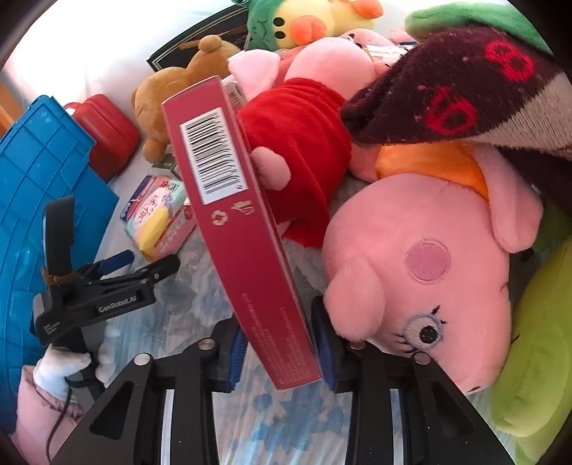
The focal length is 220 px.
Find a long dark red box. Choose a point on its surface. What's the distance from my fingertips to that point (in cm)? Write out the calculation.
Where the fingertips would meet: pixel (284, 305), depth ≈ 12.9 cm
Long dark red box: pixel (236, 221), depth ≈ 7.1 cm
Ahead = object depth - fingertip depth = 7.1 - 12.9 = -5.8 cm
Right of the fingertips ≈ -1.6 cm
Down from the fingertips ≈ -4.4 cm
Distance = √(ahead² + right² + down²) = √((-5.8)² + (-1.6)² + (-4.4)²) = 7.5 cm
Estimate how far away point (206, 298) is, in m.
0.178
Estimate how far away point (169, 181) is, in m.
0.219
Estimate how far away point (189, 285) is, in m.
0.192
